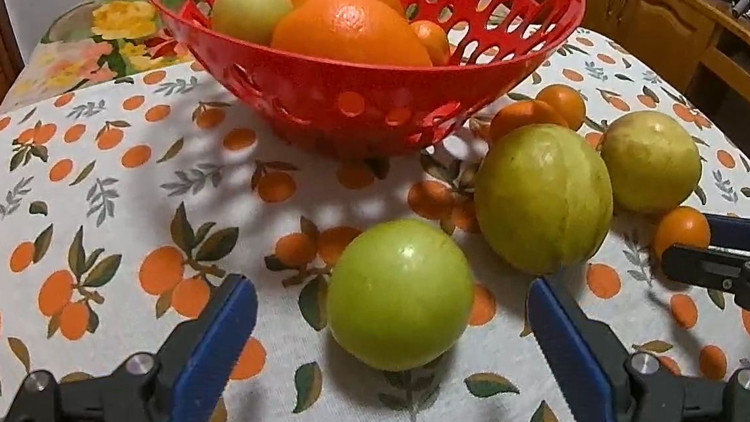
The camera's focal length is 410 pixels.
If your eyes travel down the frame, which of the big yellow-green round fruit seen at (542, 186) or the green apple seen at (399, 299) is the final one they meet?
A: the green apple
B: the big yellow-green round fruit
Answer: A
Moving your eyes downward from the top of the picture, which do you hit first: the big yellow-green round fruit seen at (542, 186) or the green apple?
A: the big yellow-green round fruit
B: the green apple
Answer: A
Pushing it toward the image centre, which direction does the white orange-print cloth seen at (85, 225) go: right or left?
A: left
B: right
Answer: B
